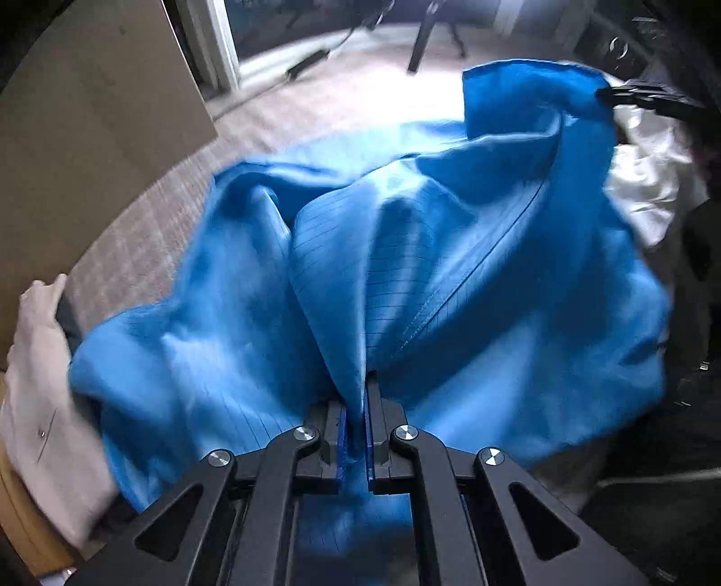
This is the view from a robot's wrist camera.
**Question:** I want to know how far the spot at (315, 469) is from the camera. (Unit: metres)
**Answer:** 0.064

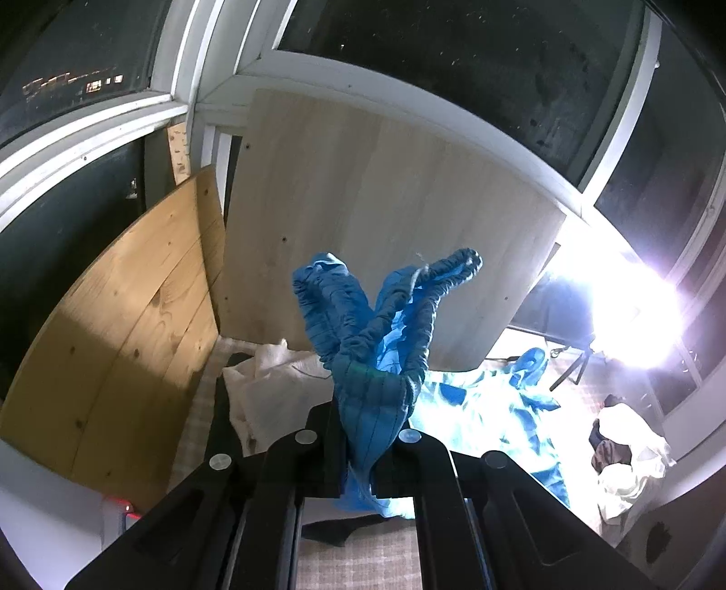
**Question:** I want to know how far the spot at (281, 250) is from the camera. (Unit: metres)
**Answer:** 0.361

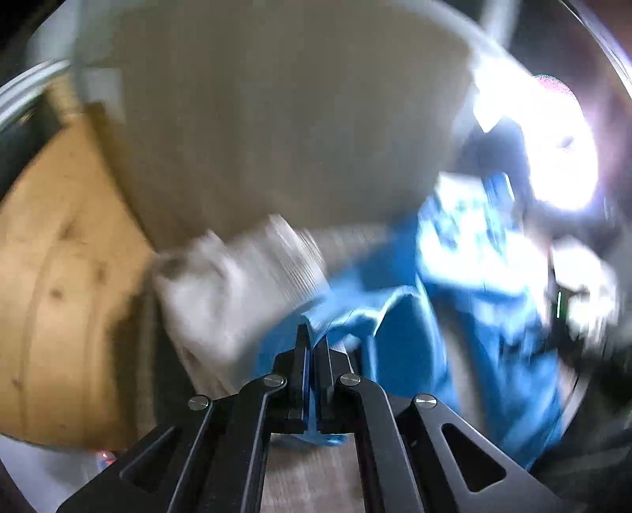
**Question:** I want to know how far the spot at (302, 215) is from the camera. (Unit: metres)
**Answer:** 0.412

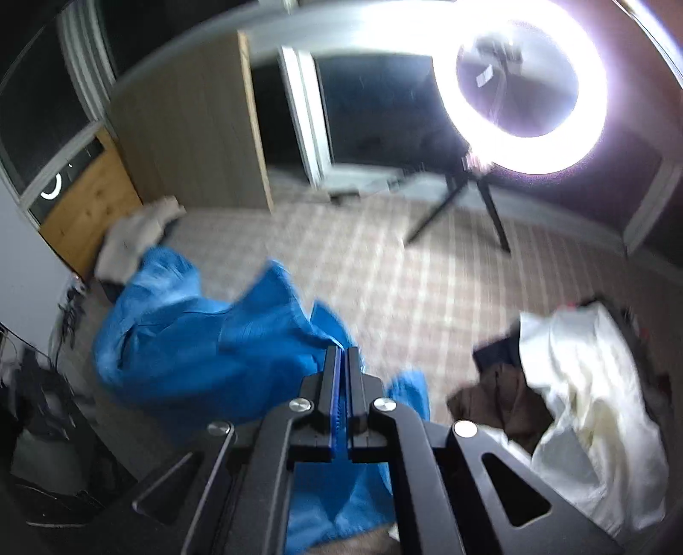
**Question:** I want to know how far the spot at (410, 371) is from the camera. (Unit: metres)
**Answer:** 0.342

